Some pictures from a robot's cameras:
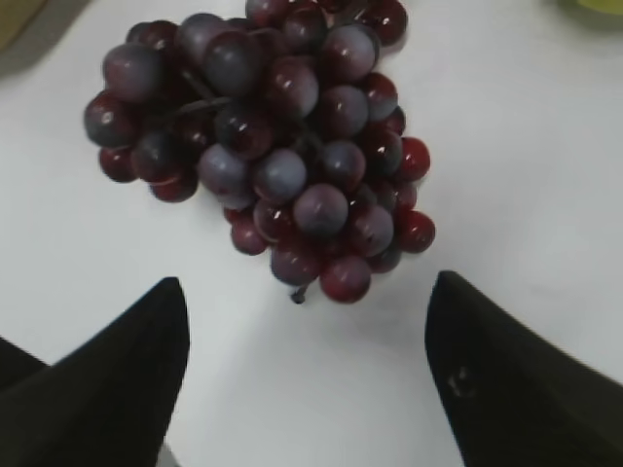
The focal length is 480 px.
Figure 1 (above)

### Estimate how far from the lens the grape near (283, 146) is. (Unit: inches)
From the lens, the grape near (283, 146) is about 5.8 in away.

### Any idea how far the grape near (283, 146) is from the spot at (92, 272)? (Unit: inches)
The Euclidean distance from the grape near (283, 146) to the spot at (92, 272) measures 5.1 in.

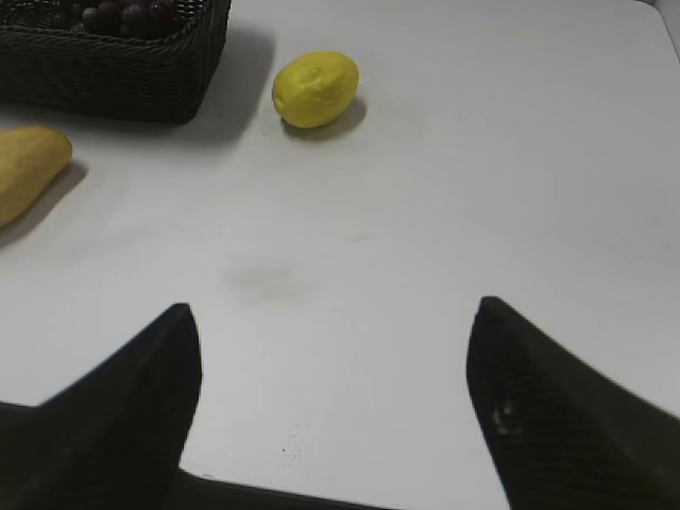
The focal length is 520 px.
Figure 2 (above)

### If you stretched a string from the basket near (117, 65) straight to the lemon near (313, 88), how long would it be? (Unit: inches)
The 3D distance between the basket near (117, 65) and the lemon near (313, 88) comes to 6.0 in.

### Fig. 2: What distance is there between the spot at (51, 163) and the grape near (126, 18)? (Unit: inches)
distance from the spot at (51, 163) to the grape near (126, 18) is roughly 6.7 in

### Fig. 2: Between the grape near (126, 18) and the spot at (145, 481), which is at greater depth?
Of the two, the grape near (126, 18) and the spot at (145, 481), the farther is the grape near (126, 18).

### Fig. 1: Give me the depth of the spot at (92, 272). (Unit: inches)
The estimated depth of the spot at (92, 272) from the camera is 8.8 in.

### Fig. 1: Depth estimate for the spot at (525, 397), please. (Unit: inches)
The depth of the spot at (525, 397) is 2.9 in.

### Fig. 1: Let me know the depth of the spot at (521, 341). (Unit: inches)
Relative to the camera, the spot at (521, 341) sits at a depth of 3.4 in.

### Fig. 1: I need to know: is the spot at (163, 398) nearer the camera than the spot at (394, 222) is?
yes

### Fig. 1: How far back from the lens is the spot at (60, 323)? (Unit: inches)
The distance between the lens and the spot at (60, 323) is 9.0 in.

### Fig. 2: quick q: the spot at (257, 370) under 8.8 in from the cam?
no

